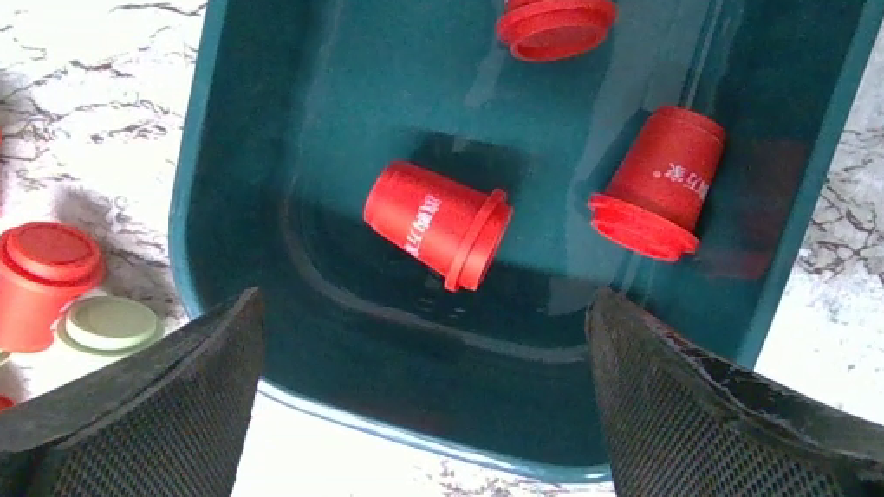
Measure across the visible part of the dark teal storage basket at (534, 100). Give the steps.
Physical size ~ 16.3 cm
Opposite edges: (203, 31), (829, 162)
Size in pixels = sqrt((829 - 203)**2 + (162 - 31)**2) = 640 px
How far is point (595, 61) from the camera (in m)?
0.230
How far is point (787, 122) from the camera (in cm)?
18.4
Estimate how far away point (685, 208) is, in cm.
20.6
